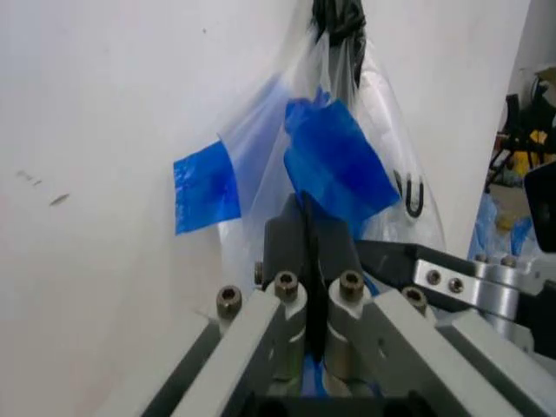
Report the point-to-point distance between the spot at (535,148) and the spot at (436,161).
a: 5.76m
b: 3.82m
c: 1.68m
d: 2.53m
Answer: d
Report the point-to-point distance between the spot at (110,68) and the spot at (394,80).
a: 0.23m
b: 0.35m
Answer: b
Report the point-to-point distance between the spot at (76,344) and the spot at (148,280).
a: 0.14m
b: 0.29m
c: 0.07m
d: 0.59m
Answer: c
